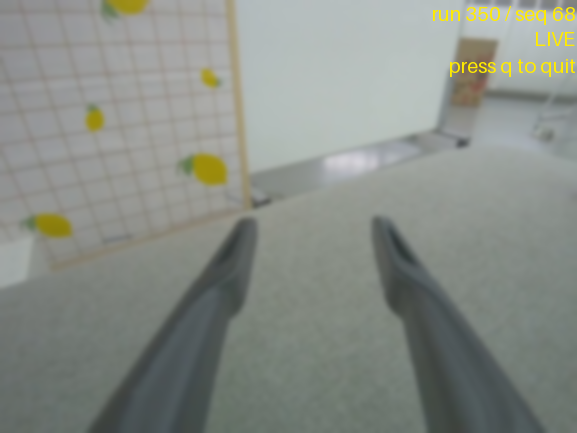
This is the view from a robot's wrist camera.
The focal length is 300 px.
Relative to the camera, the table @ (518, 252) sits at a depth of 20.7 cm.
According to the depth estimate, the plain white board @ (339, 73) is 101.8 cm from the camera.
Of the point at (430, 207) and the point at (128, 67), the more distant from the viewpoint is the point at (128, 67).
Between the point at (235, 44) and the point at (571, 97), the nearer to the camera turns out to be the point at (235, 44).
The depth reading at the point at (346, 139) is 117.9 cm.
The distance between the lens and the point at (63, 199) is 60.1 cm.
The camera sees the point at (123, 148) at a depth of 61.5 cm.
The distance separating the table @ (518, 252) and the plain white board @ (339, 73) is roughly 97.1 cm.
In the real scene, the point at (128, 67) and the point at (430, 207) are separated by 58.8 cm, point to point.
